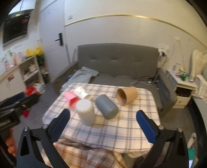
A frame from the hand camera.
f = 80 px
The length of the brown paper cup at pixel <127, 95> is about 118 mm.
